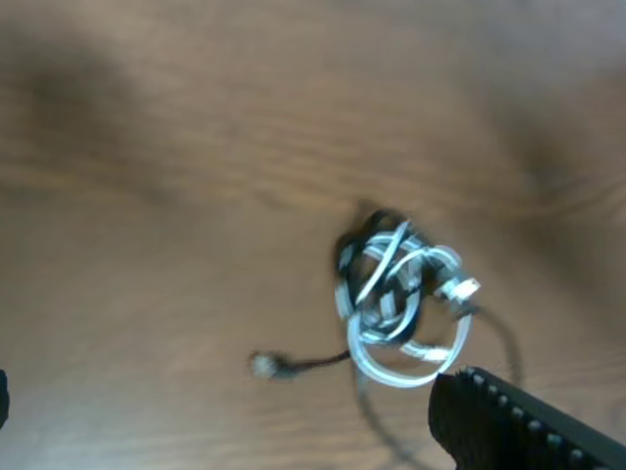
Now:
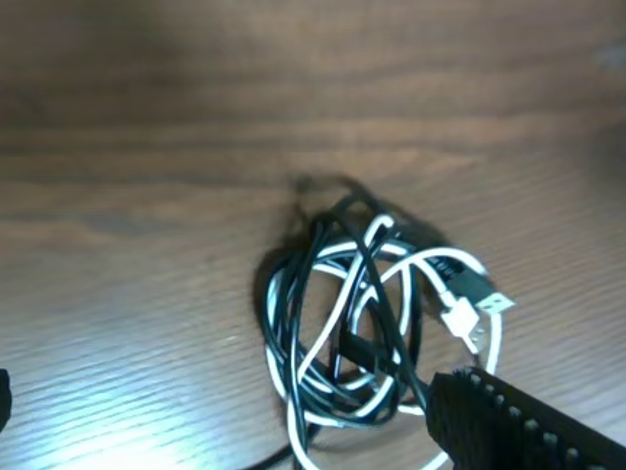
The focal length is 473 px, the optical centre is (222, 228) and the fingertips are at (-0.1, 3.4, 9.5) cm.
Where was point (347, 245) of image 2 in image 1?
[386, 236]
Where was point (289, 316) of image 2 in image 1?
[353, 268]
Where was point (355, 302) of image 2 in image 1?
[389, 271]
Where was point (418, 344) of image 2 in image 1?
[422, 308]
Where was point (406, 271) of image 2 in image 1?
[418, 258]
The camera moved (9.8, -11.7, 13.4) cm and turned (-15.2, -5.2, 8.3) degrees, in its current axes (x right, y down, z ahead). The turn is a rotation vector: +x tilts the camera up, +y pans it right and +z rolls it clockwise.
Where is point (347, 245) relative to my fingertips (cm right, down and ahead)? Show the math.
Match in image 1: (386, 236)
Lens distortion: small
Without the rotation = (386, 236) rotated by (15.2, 5.2, -8.3) degrees = (433, 77)
Shift in y = 77 - 245 = -168 px
Pixels from centre = 77 - 228 = -151 px
Depth = (focal length · move down - pixels from centre · move ahead) / shift = (473 · (-11.7) - (-151) · 13.4) / (-168) = (-5534.1 - (-2023.4)) / (-168) = -3510.7 / (-168) = 20.9 cm
Right of the camera = (x - centre x) · depth / focal length = (347 - 222) · 20.9 / 473 = 5.5 cm
Down from the camera = (y - centre y) · depth / focal length = (245 - 228) · 20.9 / 473 = 0.8 cm
Offset = (right, down, depth) - fingertips = (5.5, 0.8, 20.9) - (-0.1, 3.4, 9.5) = (5.6, -2.6, 11.4) cm
Between the fingers? no
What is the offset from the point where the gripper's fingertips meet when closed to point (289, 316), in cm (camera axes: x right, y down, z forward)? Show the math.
Match in image 1: (353, 268)
Lens distortion: small
Without the rotation = (353, 268) rotated by (15.2, 5.2, -8.3) degrees = (399, 117)
Shift in y = 117 - 316 = -199 px
Pixels from centre = 117 - 228 = -111 px
Depth = (focal length · move down - pixels from centre · move ahead) / shift = (473 · (-11.7) - (-111) · 13.4) / (-199) = (-5534.1 - (-1487.4)) / (-199) = -4046.7 / (-199) = 20.3 cm
Right of the camera = (x - centre x) · depth / focal length = (289 - 222) · 20.3 / 473 = 2.9 cm
Down from the camera = (y - centre y) · depth / focal length = (316 - 228) · 20.3 / 473 = 3.8 cm
Offset = (right, down, depth) - fingertips = (2.9, 3.8, 20.3) - (-0.1, 3.4, 9.5) = (3.0, 0.4, 10.8) cm
Between the fingers? no
